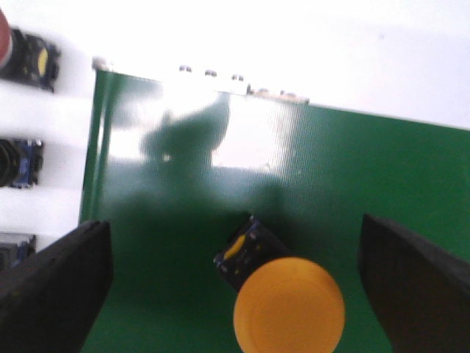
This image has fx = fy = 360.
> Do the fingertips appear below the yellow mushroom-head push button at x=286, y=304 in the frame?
no
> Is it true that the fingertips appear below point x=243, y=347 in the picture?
no
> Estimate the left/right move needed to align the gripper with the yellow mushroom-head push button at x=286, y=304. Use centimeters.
1.5 cm to the right
